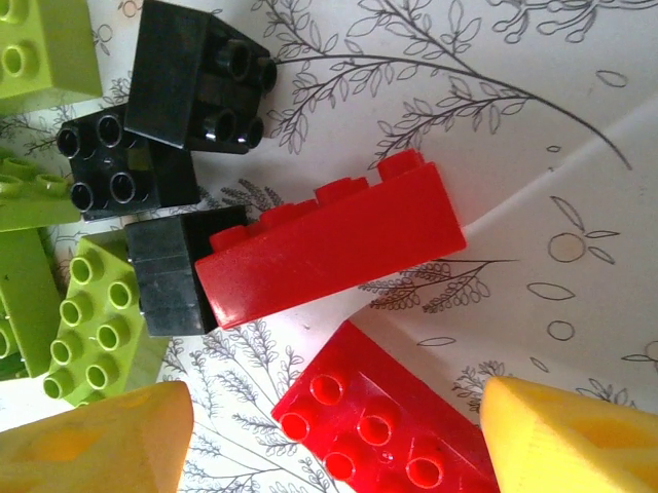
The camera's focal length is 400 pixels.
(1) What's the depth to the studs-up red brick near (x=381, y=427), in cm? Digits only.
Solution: 10.5
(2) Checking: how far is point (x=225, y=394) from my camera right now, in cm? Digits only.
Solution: 14.5
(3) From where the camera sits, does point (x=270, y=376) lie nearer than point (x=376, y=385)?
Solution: Nope
